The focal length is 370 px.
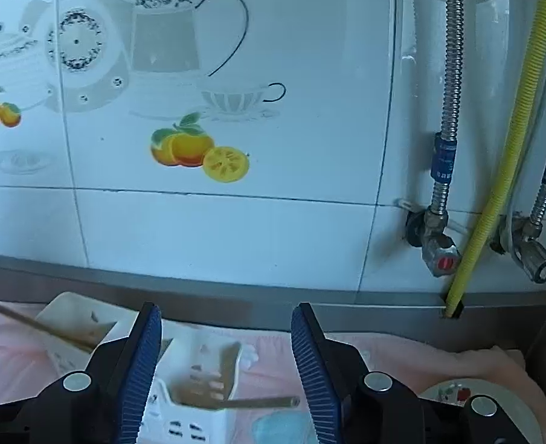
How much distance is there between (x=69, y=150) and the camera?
1.164ft

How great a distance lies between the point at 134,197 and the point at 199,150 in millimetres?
92

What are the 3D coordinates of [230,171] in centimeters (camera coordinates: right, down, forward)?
(-4.2, -5.0, 36.5)

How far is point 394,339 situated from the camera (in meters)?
0.414

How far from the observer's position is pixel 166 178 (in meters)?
0.369

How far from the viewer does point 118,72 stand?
0.319 metres

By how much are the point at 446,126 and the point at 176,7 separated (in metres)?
0.266

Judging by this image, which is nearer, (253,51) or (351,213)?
(253,51)

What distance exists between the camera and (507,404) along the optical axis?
350 millimetres

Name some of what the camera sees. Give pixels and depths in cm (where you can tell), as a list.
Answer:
- chopstick (13, 316)
- yellow hose (520, 99): 26.8 cm

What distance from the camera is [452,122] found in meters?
0.295

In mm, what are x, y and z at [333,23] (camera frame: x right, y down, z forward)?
(59, -177, 298)

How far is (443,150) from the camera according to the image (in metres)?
0.311

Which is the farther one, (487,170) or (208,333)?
(487,170)

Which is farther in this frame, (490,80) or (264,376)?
(264,376)

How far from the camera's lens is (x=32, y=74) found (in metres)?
0.315

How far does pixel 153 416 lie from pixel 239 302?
0.161 meters

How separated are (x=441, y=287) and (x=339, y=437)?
400 millimetres
